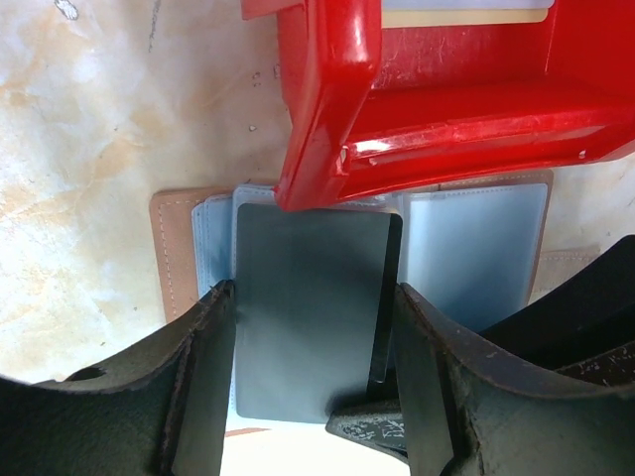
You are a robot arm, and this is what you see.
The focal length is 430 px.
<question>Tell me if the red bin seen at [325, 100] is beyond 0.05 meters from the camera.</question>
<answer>yes</answer>
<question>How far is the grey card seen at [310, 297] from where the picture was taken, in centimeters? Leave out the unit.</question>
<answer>14.6</answer>
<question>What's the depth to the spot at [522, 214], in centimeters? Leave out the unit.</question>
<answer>17.2</answer>
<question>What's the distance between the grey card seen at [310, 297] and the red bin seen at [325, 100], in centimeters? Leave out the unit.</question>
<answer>9.1</answer>
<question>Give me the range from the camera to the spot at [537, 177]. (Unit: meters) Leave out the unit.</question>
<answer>0.171</answer>
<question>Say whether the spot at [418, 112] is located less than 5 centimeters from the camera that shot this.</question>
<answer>no</answer>
